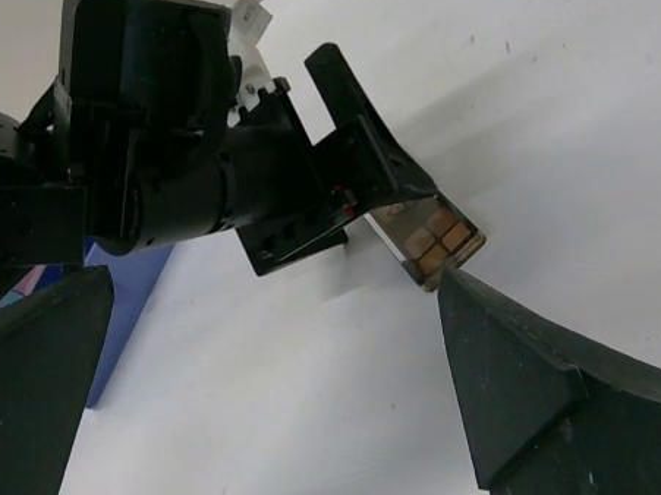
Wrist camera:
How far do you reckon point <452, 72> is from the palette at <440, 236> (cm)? 14.8cm
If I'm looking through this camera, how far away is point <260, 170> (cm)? 29.8cm
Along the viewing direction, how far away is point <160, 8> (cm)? 22.2cm
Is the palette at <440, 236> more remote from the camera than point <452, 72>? no
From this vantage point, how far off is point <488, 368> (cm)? 11.5cm
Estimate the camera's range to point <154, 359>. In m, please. 0.528m
